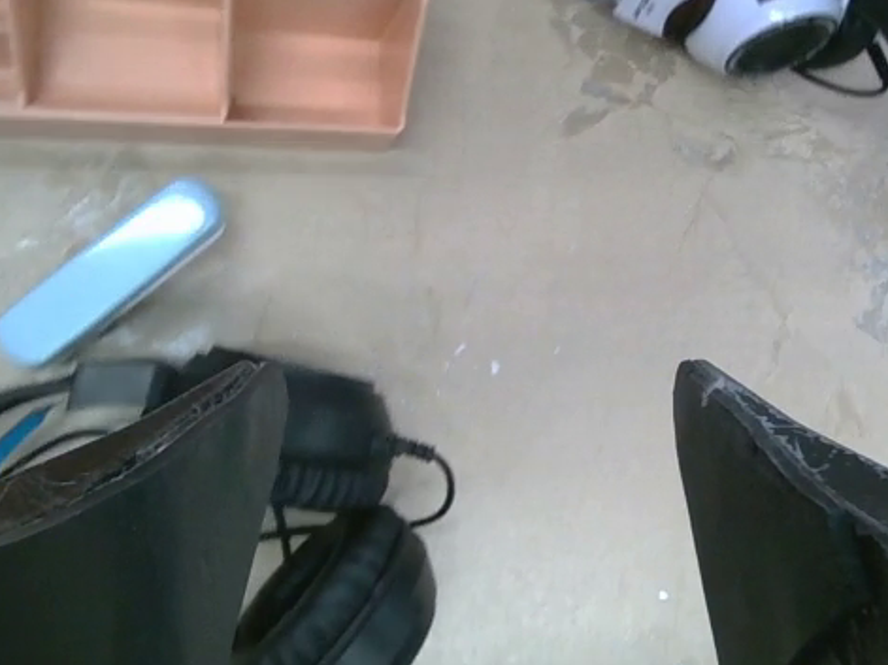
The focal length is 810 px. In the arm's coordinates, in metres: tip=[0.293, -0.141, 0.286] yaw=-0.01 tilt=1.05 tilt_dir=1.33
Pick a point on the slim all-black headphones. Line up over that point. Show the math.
Slim all-black headphones: at (338, 618)
Going straight down, the gripper lands at: (322, 380)
Error right in the picture ≈ 0.008 m
Error up in the picture ≈ -0.088 m
Picture right, in the arm's axes = (cos(yaw), sin(yaw)) = (cos(-0.01), sin(-0.01)) = (1.000, -0.010)
Picture up, in the arm's axes = (-sin(yaw), cos(yaw)) = (0.010, 1.000)
Move = error right × picture right + error up × picture up = 0.008 × (1.000, -0.010) + (-0.088) × (0.010, 1.000) = (0.007, -0.088) m
New position = tip + move = (0.293, -0.141) + (0.007, -0.088) = (0.300, -0.229) m
Length of the move = √(0.007² + (-0.088)²) = 0.088 m
Lined up to begin with (within 0.02 m)? 0.088 ≥ 0.02, so no
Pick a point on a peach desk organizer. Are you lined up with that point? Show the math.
Peach desk organizer: at (70, 25)
Going straight down, the gripper lands at: (322, 380)
Error right in the picture ≈ -0.110 m
Error up in the picture ≈ 0.154 m
Picture right, in the arm's axes = (cos(yaw), sin(yaw)) = (cos(-0.01), sin(-0.01)) = (1.000, -0.010)
Picture up, in the arm's axes = (-sin(yaw), cos(yaw)) = (0.010, 1.000)
Move = error right × picture right + error up × picture up = -0.110 × (1.000, -0.010) + 0.154 × (0.010, 1.000) = (-0.108, 0.155) m
New position = tip + move = (0.293, -0.141) + (-0.108, 0.155) = (0.185, 0.014) m
Length of the move = √((-0.108)² + 0.155²) = 0.189 m
Lined up (within 0.02 m)? 0.189 ≥ 0.02, so no
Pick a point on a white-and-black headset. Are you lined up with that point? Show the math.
White-and-black headset: at (749, 2)
Going straight down, the gripper lands at: (322, 380)
Error right in the picture ≈ 0.213 m
Error up in the picture ≈ 0.199 m
Picture right, in the arm's axes = (cos(yaw), sin(yaw)) = (cos(-0.01), sin(-0.01)) = (1.000, -0.010)
Picture up, in the arm's axes = (-sin(yaw), cos(yaw)) = (0.010, 1.000)
Move = error right × picture right + error up × picture up = 0.213 × (1.000, -0.010) + 0.199 × (0.010, 1.000) = (0.215, 0.197) m
New position = tip + move = (0.293, -0.141) + (0.215, 0.197) = (0.508, 0.056) m
Length of the move = √(0.215² + 0.197²) = 0.292 m
Lined up (within 0.02 m)? 0.292 ≥ 0.02, so no
